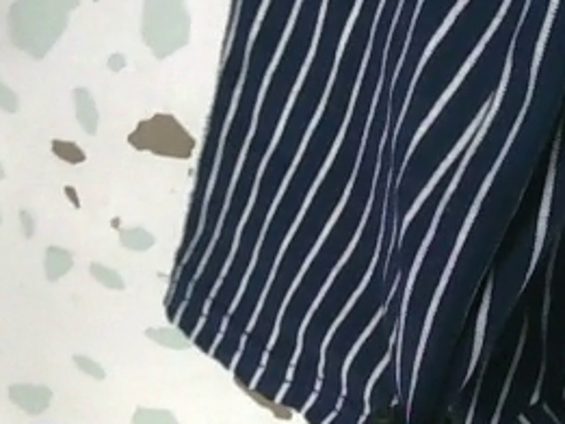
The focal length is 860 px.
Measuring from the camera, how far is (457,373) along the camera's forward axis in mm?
131

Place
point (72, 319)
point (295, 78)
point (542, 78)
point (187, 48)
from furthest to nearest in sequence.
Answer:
point (72, 319) > point (187, 48) > point (295, 78) > point (542, 78)

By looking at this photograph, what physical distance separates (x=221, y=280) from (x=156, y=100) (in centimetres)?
4.4

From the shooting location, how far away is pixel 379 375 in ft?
0.599

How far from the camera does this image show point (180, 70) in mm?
203

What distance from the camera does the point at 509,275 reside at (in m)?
0.131

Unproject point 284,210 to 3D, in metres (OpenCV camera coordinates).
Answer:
(0.001, 0.000, 0.189)

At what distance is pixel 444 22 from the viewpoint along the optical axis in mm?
144

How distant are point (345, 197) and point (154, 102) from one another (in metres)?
0.056

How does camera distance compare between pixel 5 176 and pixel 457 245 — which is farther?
pixel 5 176

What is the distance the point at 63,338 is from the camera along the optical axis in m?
0.263

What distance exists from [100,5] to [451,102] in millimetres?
100

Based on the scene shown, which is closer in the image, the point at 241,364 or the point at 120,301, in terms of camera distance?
the point at 241,364

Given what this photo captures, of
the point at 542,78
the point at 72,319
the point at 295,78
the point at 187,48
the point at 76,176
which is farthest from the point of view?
the point at 72,319

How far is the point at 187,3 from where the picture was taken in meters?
0.195

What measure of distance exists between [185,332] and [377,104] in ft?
0.286

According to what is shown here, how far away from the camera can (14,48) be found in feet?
0.746

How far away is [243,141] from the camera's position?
19.0 centimetres

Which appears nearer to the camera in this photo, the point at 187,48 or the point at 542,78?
the point at 542,78

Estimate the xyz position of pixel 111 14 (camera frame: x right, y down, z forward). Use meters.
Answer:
(-0.037, -0.044, 0.207)

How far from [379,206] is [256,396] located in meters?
0.082

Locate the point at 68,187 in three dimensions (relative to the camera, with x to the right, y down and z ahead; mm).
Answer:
(-55, -6, 236)

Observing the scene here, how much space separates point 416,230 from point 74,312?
144mm
